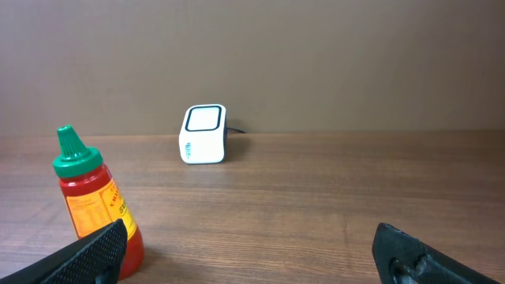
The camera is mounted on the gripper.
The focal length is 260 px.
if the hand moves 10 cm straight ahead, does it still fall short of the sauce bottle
yes
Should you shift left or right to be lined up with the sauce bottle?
left
